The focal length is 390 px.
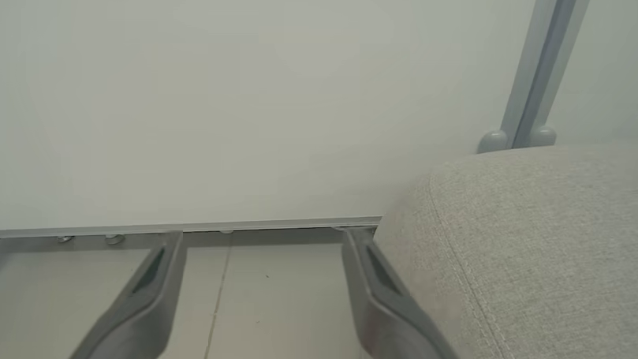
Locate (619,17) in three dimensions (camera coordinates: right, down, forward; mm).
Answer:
(400, -216, 584)

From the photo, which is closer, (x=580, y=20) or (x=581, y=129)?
(x=580, y=20)

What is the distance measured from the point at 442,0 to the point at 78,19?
1.604ft

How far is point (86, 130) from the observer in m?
0.586

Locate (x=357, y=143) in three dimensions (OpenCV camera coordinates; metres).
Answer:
(0.060, -0.057, 0.651)

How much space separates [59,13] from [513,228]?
59.1 cm

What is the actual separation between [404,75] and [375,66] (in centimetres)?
4.6

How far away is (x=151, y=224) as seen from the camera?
70.0 centimetres

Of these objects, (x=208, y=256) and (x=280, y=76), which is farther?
(x=208, y=256)

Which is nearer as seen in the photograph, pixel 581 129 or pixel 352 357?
pixel 352 357

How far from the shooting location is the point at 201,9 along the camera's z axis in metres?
0.516

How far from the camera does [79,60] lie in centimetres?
52.9

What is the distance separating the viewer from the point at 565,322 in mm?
218

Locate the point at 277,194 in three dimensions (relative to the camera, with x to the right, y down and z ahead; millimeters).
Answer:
(-74, 28, 692)

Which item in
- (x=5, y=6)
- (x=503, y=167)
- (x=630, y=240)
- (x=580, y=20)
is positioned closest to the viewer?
(x=630, y=240)

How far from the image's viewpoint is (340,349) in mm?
587

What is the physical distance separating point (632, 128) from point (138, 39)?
0.770 m

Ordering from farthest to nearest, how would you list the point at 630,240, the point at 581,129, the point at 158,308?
the point at 581,129 → the point at 630,240 → the point at 158,308

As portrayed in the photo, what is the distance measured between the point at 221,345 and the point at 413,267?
0.398 meters

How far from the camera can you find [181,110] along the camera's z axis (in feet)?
1.927

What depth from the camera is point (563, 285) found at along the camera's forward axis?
0.237 m

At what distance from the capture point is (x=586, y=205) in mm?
291

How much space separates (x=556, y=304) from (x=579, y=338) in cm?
2.3
